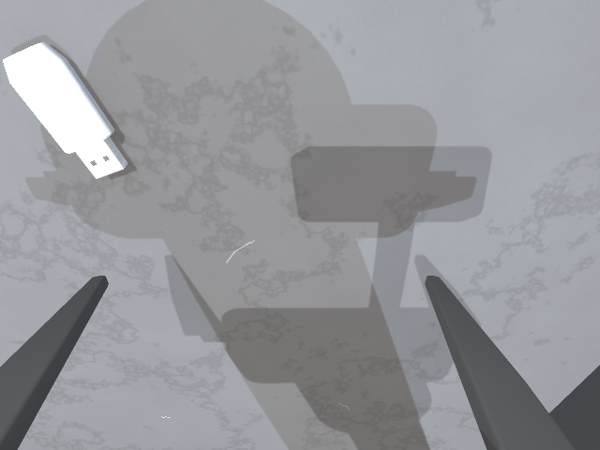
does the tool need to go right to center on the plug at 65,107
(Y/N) N.
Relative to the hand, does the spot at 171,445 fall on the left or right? Left.
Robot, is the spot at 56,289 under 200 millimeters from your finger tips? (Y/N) Y.
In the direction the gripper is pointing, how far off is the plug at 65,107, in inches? 1.1 inches.
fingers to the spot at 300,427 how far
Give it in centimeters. 17.9 centimeters.
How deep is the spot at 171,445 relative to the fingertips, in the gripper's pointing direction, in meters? 0.032 meters.
